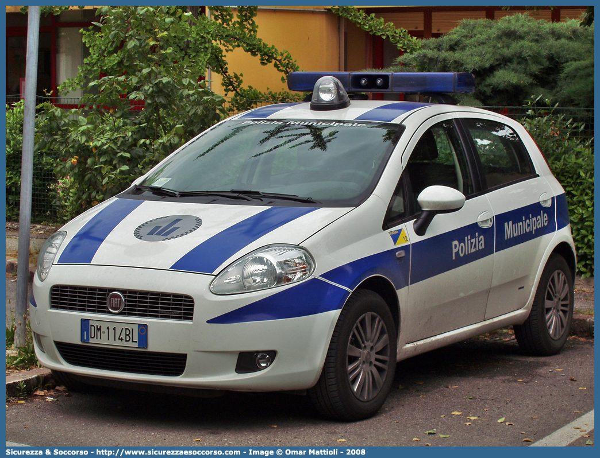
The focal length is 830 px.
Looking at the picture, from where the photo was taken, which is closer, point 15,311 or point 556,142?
point 15,311

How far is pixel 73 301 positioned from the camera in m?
4.33

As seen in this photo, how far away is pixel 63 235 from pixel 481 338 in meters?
3.83

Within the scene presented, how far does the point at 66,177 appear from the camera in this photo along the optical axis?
8.20 m

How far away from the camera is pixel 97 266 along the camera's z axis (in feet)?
14.1

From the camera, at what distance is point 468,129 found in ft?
18.9

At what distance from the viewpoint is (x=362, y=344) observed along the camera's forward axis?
4457 millimetres

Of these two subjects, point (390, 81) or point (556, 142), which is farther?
point (556, 142)

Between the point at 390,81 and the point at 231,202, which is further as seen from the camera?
the point at 390,81

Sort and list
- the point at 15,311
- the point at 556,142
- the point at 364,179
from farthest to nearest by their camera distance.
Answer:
1. the point at 556,142
2. the point at 15,311
3. the point at 364,179

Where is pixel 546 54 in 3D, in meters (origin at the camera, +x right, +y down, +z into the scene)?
(3.19, -2.26, 10.70)

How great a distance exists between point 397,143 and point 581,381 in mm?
2080

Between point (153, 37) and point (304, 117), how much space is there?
2565 millimetres

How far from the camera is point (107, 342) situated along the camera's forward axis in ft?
13.8

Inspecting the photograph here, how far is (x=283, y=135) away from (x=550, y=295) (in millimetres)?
2458

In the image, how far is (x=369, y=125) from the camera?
208 inches

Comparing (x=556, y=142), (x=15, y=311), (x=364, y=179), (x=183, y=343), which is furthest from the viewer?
(x=556, y=142)

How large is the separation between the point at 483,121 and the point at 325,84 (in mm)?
1262

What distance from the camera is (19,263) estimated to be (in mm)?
5777

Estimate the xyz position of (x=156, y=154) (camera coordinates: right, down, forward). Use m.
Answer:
(-1.25, -0.65, 7.20)

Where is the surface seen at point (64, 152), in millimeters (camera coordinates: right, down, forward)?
(-2078, -677, 7293)

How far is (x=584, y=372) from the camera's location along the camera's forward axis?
580cm

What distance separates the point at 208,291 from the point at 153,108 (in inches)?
147
